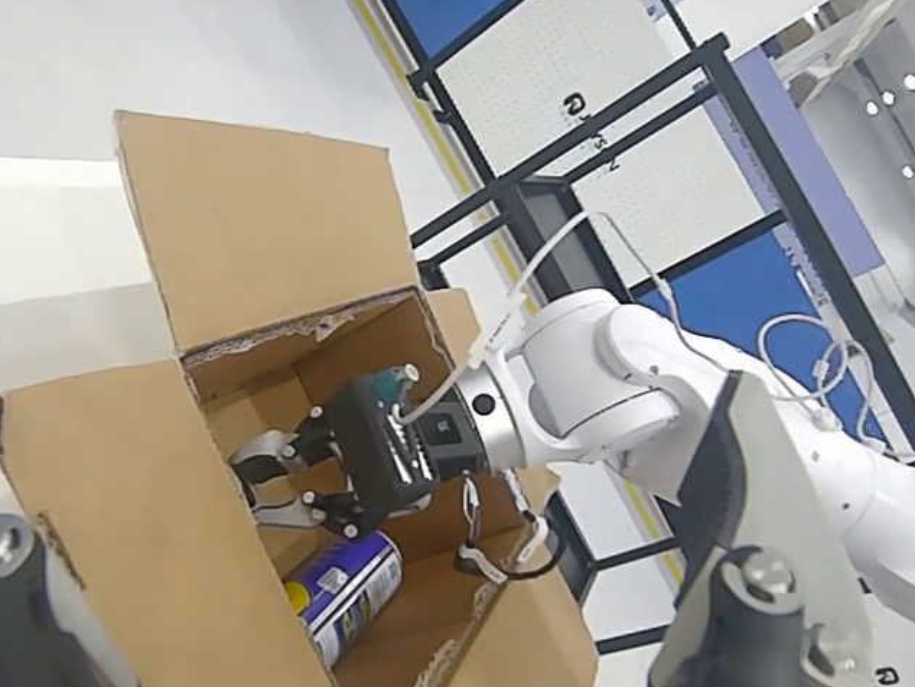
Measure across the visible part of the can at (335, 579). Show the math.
Physical size ≈ 6.1 cm
Endpoints: (315, 559), (373, 617)
Apparent size = √((373 - 315)² + (617 - 559)²) = 82 px
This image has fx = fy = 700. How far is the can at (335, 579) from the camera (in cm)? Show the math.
Depth = focal length × physical size / apparent size = 700 × 6.1 / 82 = 52.1 cm
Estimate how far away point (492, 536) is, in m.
0.60
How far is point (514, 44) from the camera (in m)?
3.12
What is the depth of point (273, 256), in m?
0.42
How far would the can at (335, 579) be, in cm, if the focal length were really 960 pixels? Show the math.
Depth = focal length × physical size / apparent size = 960 × 6.1 / 82 = 71.4 cm
